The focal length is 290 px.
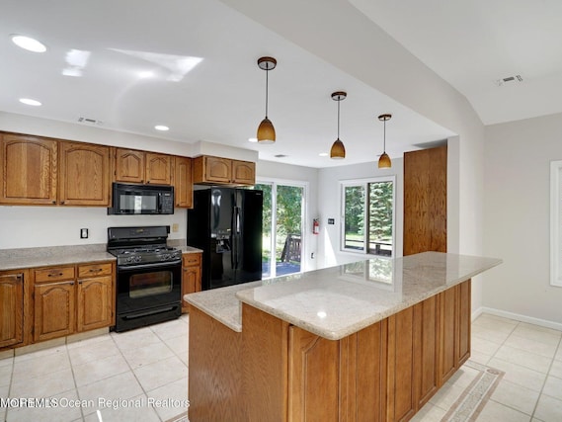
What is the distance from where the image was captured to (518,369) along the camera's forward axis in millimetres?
2764

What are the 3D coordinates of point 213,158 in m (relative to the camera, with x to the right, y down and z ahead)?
(-0.96, -0.74, 4.07)

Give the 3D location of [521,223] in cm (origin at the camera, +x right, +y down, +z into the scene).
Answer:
(322, 17, 390)

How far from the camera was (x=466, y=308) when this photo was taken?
2695mm

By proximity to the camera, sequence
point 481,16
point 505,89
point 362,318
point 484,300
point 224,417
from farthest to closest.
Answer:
point 484,300 → point 505,89 → point 481,16 → point 224,417 → point 362,318

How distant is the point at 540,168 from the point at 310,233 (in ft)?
12.9

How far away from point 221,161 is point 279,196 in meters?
1.93

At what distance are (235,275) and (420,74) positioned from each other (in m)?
3.34

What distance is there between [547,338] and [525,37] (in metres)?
3.29

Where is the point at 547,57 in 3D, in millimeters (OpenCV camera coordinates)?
(2515, -1446, 2755)

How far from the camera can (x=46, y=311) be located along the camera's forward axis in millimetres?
2898

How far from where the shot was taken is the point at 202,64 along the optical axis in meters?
1.93

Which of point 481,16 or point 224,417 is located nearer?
point 224,417

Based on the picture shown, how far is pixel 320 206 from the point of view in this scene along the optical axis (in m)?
6.48

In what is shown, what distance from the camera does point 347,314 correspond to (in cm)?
113

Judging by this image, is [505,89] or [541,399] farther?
[505,89]

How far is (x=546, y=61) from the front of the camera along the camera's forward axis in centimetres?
283

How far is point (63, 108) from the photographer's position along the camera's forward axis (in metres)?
2.76

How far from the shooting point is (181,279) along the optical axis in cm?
379

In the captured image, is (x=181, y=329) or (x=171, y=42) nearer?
(x=171, y=42)

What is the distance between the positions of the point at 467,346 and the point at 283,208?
153 inches

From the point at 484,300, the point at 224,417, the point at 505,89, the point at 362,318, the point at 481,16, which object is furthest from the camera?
the point at 484,300

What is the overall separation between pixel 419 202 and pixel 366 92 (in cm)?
216
